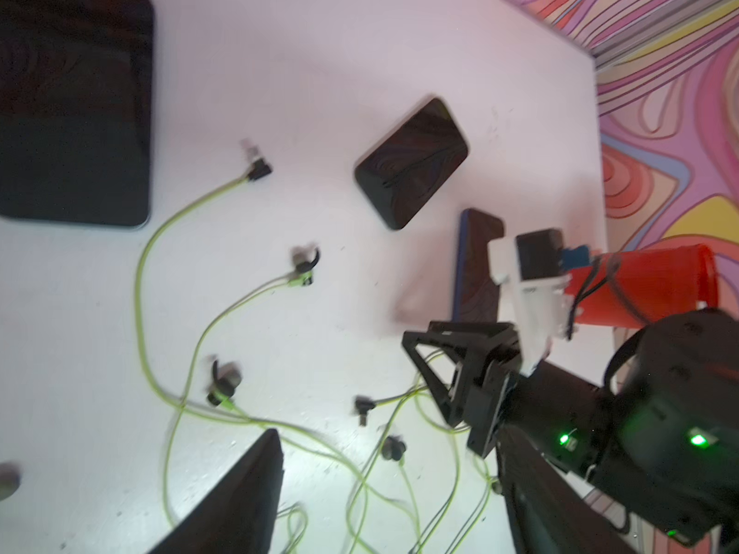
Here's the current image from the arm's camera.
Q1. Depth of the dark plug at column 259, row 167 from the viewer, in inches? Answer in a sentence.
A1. The range from the camera to the dark plug at column 259, row 167 is 9.7 inches.

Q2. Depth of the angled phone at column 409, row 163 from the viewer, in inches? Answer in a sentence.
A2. The range from the camera to the angled phone at column 409, row 163 is 12.6 inches.

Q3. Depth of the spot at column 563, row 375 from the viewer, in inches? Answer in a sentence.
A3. The range from the camera to the spot at column 563, row 375 is 8.5 inches.

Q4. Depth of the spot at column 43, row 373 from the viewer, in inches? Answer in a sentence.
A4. The range from the camera to the spot at column 43, row 373 is 7.5 inches.

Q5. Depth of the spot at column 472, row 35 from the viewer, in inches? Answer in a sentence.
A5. The range from the camera to the spot at column 472, row 35 is 15.1 inches.

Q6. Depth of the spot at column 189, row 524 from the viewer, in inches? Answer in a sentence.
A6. The range from the camera to the spot at column 189, row 524 is 2.5 inches.

